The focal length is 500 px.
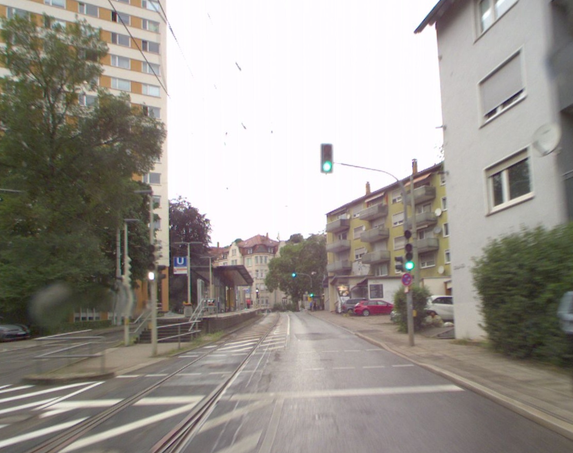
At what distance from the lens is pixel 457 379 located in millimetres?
8462

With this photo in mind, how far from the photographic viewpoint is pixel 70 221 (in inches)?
1317

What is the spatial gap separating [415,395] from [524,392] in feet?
5.19

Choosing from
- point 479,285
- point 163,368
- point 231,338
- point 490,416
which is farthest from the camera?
point 231,338

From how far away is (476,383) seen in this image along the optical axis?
302 inches

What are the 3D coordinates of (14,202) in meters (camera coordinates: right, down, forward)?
(-15.34, -1.13, 30.58)

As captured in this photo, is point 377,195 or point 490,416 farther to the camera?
point 377,195

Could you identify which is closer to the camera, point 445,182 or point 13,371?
point 13,371

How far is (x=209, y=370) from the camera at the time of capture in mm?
11567

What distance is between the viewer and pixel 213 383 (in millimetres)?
9478

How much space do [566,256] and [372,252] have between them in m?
52.0

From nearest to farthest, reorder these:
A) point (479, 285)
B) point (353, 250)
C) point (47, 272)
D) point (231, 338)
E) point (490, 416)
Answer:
1. point (490, 416)
2. point (479, 285)
3. point (231, 338)
4. point (47, 272)
5. point (353, 250)

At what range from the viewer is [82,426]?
6503mm

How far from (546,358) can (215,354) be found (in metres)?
9.47

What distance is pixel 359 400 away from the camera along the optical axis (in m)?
7.23

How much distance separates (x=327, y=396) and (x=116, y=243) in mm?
38930

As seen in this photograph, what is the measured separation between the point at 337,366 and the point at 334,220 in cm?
5740

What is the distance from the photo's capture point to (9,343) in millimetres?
24027

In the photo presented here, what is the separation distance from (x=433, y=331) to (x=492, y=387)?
12231mm

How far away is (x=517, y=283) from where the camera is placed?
10.7m

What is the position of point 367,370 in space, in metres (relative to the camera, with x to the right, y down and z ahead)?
(1.73, 3.00, 10.19)

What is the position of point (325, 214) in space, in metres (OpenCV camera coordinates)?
(5.84, -1.49, 72.20)

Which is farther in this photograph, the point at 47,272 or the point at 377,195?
the point at 377,195
